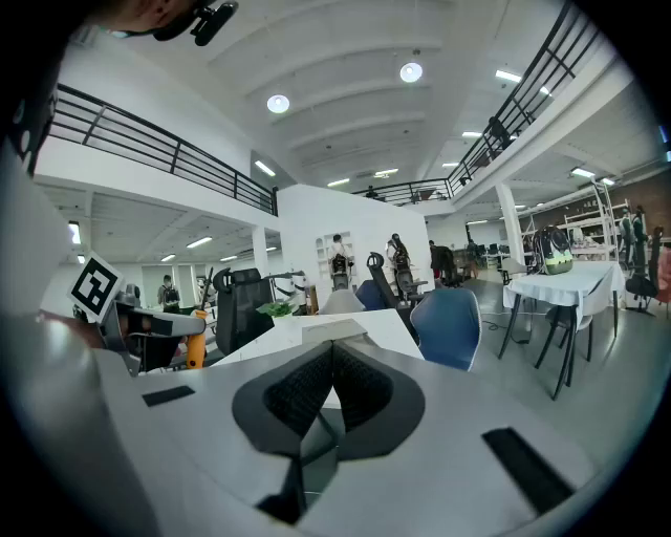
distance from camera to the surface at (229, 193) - 2950 mm
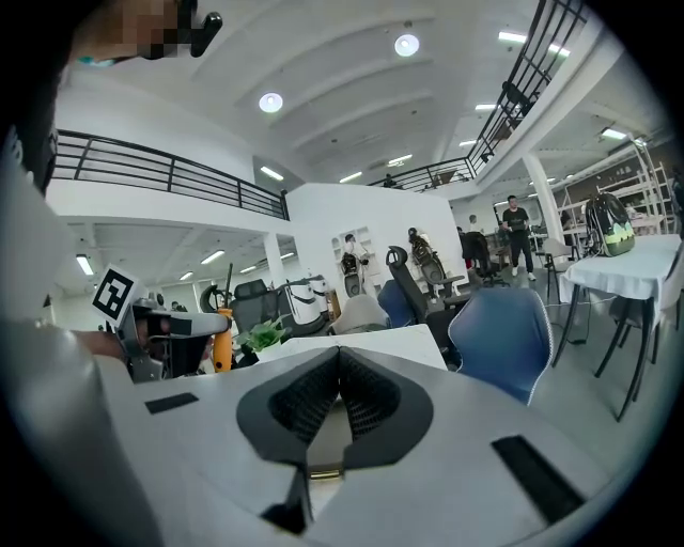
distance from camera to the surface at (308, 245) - 3956 mm
